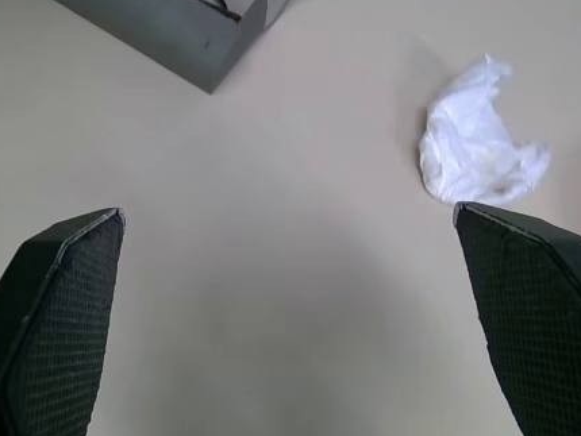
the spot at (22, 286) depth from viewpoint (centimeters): 6
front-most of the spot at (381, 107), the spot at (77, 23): spot at (77, 23)
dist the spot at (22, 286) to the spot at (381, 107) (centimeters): 24
